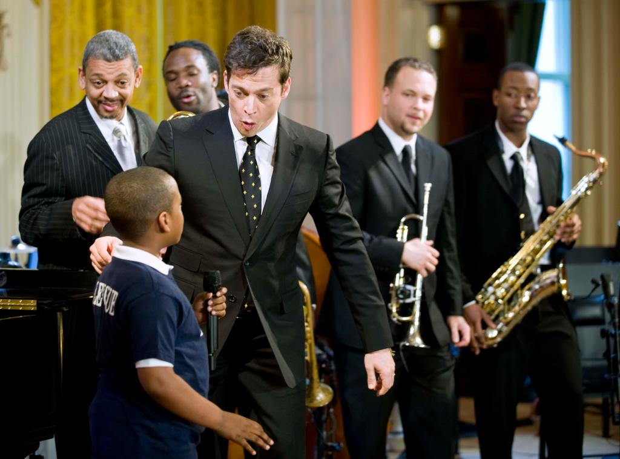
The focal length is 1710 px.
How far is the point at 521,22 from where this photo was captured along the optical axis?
1318 centimetres

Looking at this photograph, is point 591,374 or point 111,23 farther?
point 111,23

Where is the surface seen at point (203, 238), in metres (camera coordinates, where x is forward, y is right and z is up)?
(5.27, -0.33, -0.03)

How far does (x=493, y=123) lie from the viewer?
333 inches

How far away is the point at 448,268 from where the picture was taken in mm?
7418

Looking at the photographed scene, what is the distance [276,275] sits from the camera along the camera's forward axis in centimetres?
534

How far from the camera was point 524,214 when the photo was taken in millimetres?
8062

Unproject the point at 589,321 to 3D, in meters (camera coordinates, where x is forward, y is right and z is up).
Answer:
(9.09, 1.49, -0.49)

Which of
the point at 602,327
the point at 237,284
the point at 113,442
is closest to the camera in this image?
the point at 113,442

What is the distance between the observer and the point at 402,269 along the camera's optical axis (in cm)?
713

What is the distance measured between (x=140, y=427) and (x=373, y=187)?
9.65 ft

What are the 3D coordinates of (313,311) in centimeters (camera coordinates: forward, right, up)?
(800, 2, -38)

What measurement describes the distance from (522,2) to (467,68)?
664 millimetres

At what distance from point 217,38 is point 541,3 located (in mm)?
2732

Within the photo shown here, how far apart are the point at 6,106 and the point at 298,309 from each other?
4.58 m

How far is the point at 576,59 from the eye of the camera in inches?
510

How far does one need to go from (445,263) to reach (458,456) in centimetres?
268

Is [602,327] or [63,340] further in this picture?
[602,327]

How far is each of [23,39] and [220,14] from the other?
243 centimetres

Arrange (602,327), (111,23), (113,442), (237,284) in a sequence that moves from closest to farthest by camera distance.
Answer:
1. (113,442)
2. (237,284)
3. (602,327)
4. (111,23)

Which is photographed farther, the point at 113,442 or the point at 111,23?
the point at 111,23

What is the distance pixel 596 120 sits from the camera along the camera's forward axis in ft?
42.3

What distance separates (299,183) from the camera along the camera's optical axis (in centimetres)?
536
